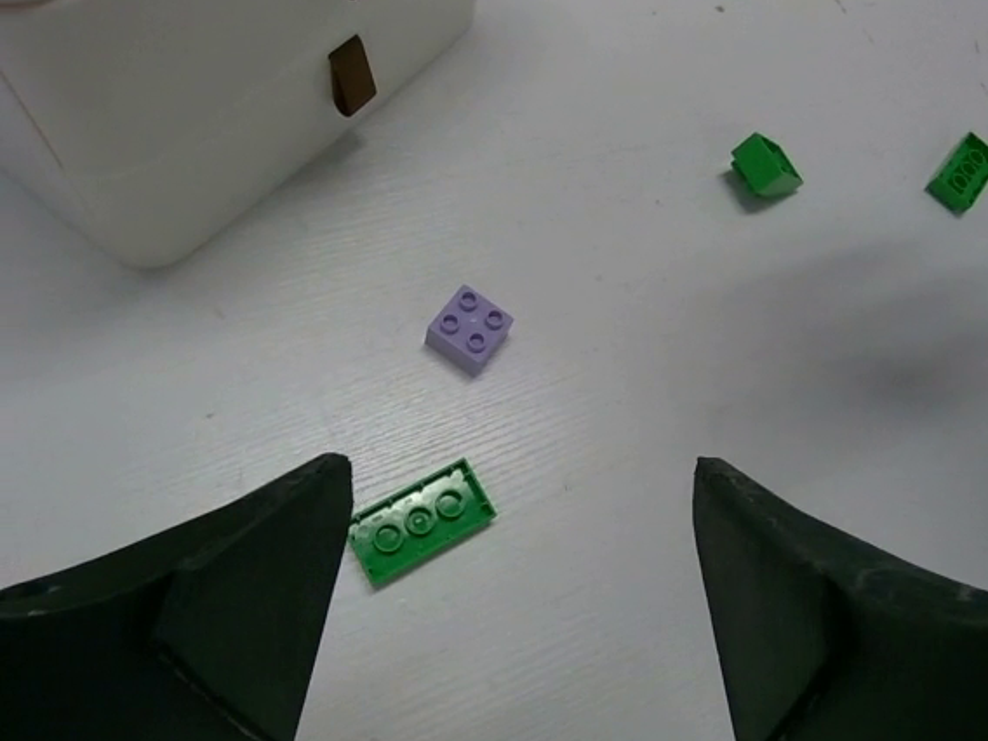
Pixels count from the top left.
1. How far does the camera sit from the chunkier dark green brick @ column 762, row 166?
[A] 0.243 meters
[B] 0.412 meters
[B] 0.412 meters
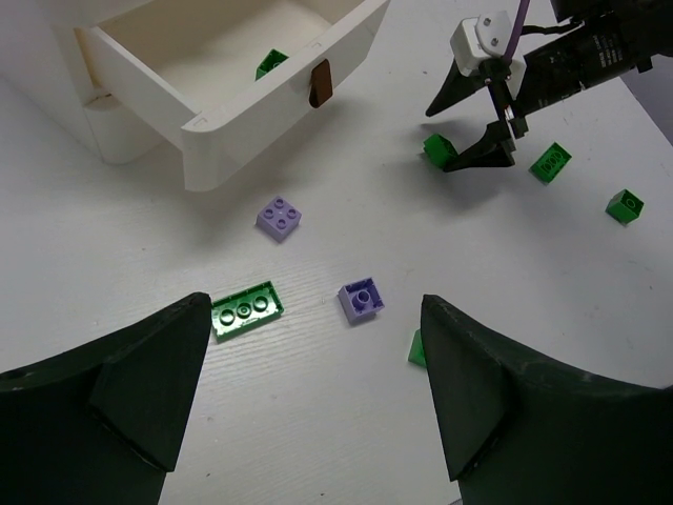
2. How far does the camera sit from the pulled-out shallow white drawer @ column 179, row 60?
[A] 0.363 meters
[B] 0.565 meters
[A] 0.363 meters
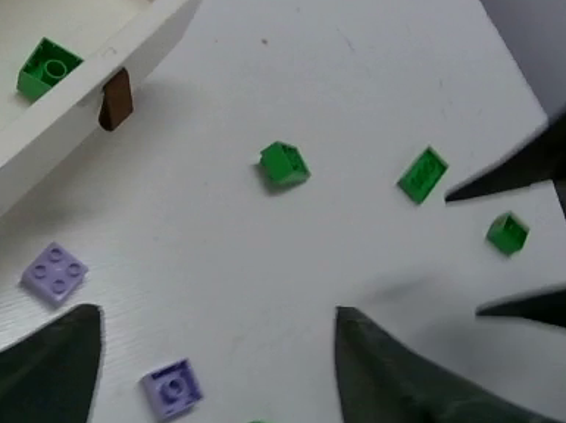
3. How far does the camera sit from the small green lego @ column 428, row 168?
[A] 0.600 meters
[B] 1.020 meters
[A] 0.600 meters
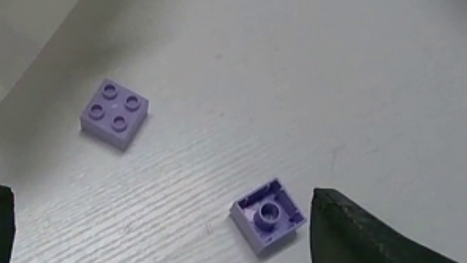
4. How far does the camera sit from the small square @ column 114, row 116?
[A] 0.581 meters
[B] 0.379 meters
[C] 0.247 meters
[B] 0.379 meters
